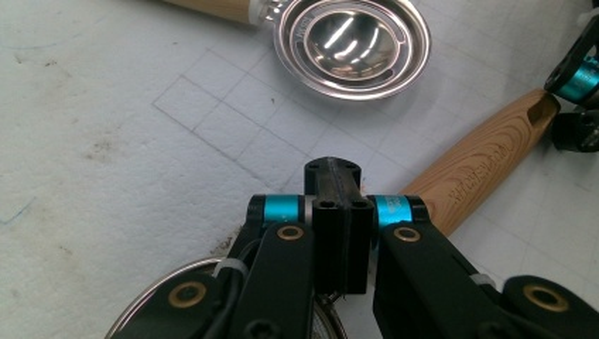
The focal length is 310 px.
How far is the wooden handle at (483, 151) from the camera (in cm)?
12.0
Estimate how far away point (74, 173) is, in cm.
12.4
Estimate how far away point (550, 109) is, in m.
0.14
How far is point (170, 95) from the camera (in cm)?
14.1
